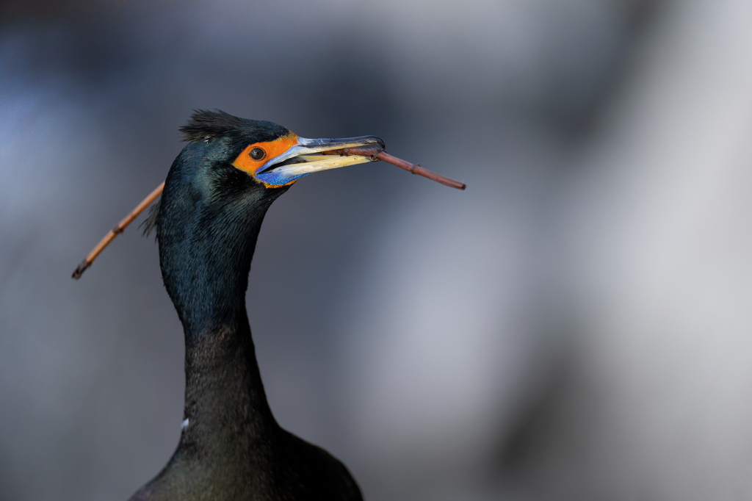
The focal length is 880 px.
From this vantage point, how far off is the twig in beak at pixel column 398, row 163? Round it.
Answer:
50 centimeters.
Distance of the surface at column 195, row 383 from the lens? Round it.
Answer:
54 centimeters.
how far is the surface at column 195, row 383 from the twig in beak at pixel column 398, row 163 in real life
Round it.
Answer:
19 centimeters.
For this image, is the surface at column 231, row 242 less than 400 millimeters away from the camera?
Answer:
No.
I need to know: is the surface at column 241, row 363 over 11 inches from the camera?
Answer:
Yes.
